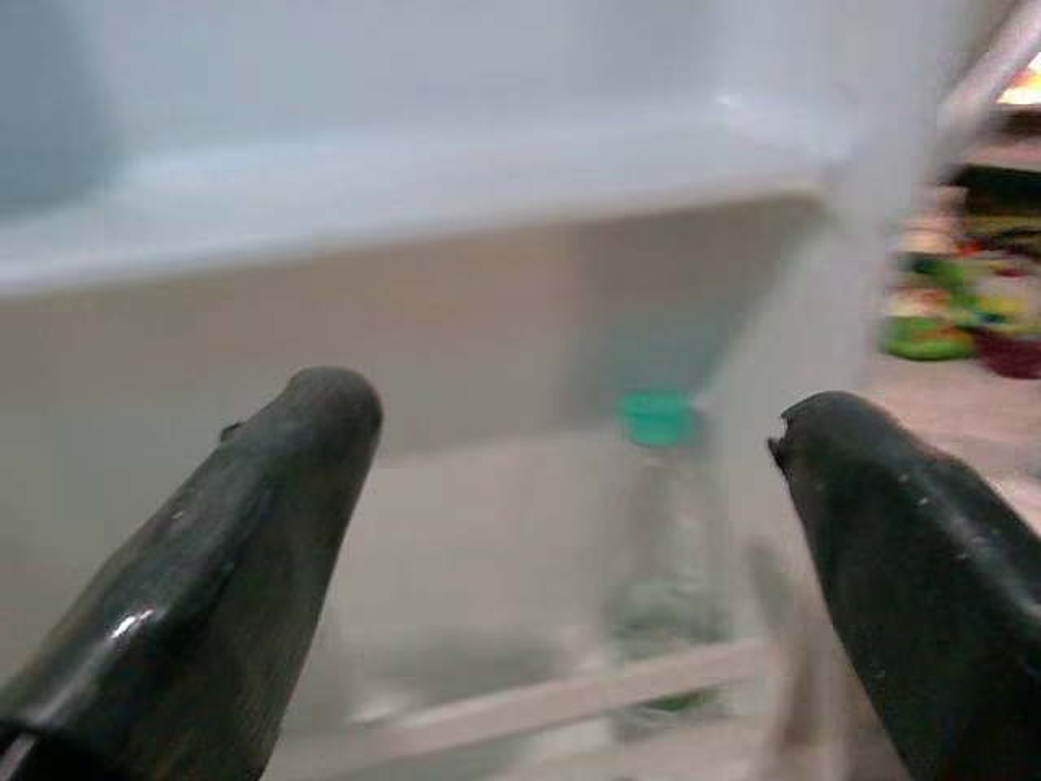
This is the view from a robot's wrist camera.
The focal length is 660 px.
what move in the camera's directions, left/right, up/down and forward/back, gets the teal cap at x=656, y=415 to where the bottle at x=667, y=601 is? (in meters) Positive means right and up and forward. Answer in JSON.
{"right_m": 0.011, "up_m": -0.087, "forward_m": 0.029}
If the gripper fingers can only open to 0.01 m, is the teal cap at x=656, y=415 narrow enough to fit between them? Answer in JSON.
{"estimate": false}
